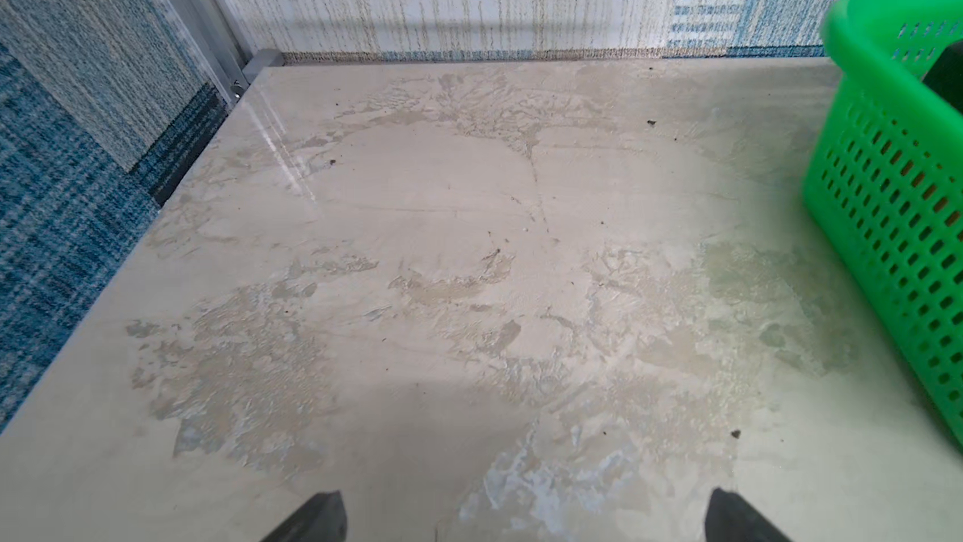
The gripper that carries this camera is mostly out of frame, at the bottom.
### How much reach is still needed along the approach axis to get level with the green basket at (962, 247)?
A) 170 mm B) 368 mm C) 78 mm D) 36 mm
C) 78 mm

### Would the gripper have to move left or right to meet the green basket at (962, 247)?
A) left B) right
B) right

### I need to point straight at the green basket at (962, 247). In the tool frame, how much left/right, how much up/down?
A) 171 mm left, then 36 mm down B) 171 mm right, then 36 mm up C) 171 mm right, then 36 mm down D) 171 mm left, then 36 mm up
B) 171 mm right, then 36 mm up

